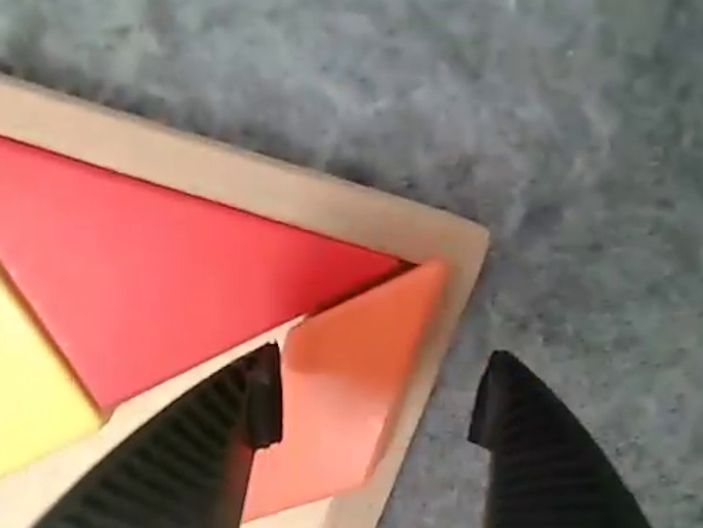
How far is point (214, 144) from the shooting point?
0.120 m

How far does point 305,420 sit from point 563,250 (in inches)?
2.50

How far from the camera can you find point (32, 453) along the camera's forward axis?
0.441ft

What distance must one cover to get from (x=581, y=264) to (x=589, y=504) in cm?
6.0

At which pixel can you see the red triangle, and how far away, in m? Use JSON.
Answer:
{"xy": [153, 266], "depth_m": 0.125}

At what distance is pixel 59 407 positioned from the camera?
5.18 inches

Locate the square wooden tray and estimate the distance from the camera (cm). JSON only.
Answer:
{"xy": [226, 177], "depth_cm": 12.1}

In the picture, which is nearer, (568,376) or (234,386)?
(234,386)

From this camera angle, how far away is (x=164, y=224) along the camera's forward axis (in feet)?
0.401

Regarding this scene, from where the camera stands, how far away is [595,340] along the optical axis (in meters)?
0.143

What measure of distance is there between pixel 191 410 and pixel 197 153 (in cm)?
4.7

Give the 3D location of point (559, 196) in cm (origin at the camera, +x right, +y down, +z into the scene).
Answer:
(4.2, -1.4, 13.3)

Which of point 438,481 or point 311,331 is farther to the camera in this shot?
point 438,481

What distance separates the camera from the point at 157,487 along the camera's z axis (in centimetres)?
8.8

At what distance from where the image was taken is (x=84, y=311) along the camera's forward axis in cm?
12.6

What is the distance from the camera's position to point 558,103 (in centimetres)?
12.7

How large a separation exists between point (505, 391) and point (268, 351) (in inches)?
1.73

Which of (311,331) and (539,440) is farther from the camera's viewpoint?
(311,331)

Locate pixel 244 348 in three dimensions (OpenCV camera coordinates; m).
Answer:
(-0.022, 0.018, 0.135)
